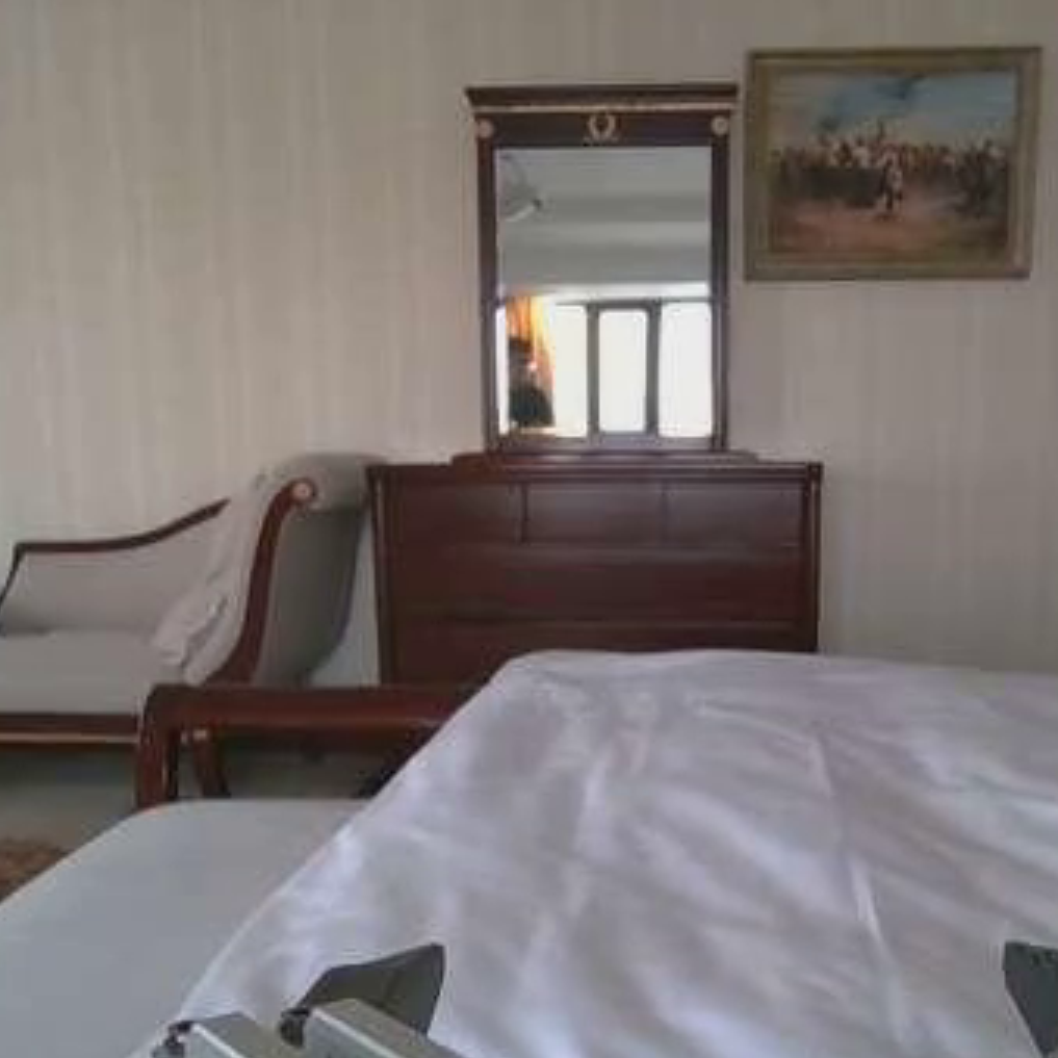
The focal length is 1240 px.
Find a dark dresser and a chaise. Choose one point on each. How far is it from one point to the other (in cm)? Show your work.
Dark dresser: at (513, 553), depth ~ 312.4 cm
Chaise: at (229, 594), depth ~ 294.9 cm
Difference in the image plane ~ 67.1 cm
Depth difference = 312.4 - 294.9 = 17.5 cm
Straight-line distance = sqrt(difference in the image plane**2 + depth difference**2) = sqrt(67.1**2 + 17.5**2) = 69.3 cm
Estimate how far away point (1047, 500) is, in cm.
352.8
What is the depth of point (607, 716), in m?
1.380
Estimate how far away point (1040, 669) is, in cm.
361.0
